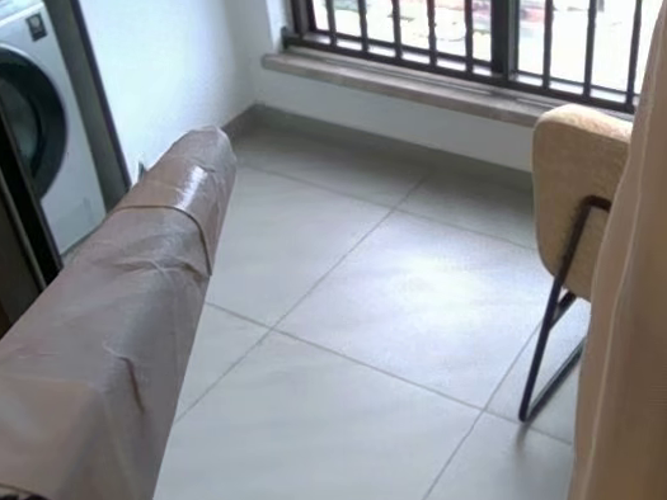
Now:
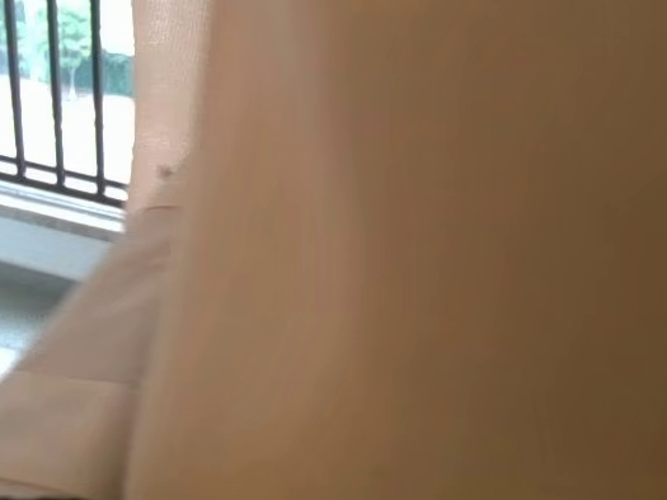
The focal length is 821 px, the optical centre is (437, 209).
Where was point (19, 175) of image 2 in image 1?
[364, 52]
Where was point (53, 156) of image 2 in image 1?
[392, 33]
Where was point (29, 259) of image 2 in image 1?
[374, 125]
